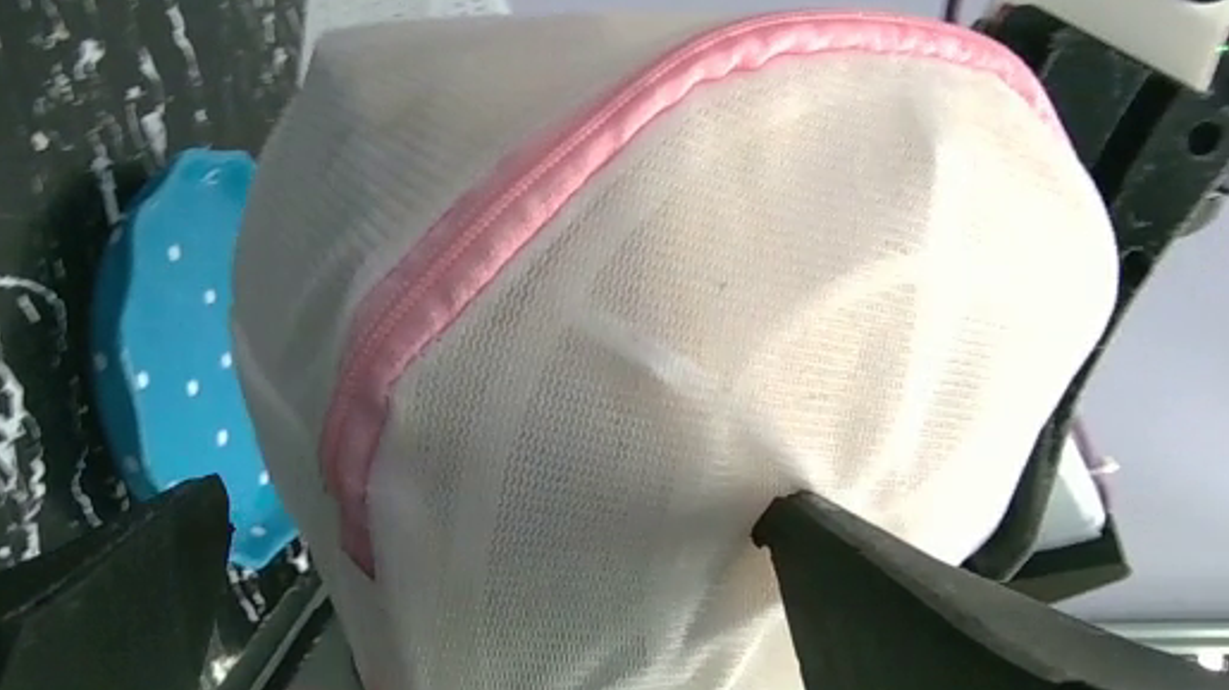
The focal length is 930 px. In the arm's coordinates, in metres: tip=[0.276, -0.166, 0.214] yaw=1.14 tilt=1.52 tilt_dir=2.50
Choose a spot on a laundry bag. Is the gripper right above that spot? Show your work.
Laundry bag: pixel (633, 282)
Spot straight below the gripper: left of the picture
Error right in the picture ≈ -0.036 m, after correcting for the viewing angle (in raw pixels, the point is right of the landing spot)
Error up in the picture ≈ 0.015 m
Picture right, in the arm's axes = (cos(yaw), sin(yaw)) = (cos(1.14), sin(1.14)) = (0.418, 0.909)
Picture up, in the arm's axes = (-sin(yaw), cos(yaw)) = (-0.909, 0.418)
Move = error right × picture right + error up × picture up = -0.036 × (0.418, 0.909) + 0.015 × (-0.909, 0.418) = (-0.029, -0.026) m
Goal = tip + move = (0.276, -0.166) + (-0.029, -0.026) = (0.247, -0.192) m
Distance to move = √((-0.029)² + (-0.026)²) = 0.039 m
Lined up (within 0.02 m)? 0.039 ≥ 0.02, so no
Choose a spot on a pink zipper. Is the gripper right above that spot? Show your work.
Pink zipper: pixel (490, 225)
Spot straight below the gripper: left of the picture
Error right in the picture ≈ -0.046 m, after correcting for the viewing angle (in raw pixels, the point is right of the landing spot)
Error up in the picture ≈ 0.019 m
Picture right, in the arm's axes = (cos(yaw), sin(yaw)) = (cos(1.14), sin(1.14)) = (0.418, 0.909)
Picture up, in the arm's axes = (-sin(yaw), cos(yaw)) = (-0.909, 0.418)
Move = error right × picture right + error up × picture up = -0.046 × (0.418, 0.909) + 0.019 × (-0.909, 0.418) = (-0.036, -0.034) m
Goal = tip + move = (0.276, -0.166) + (-0.036, -0.034) = (0.240, -0.200) m
Distance to move = √((-0.036)² + (-0.034)²) = 0.050 m
Lined up (within 0.02 m)? 0.050 ≥ 0.02, so no
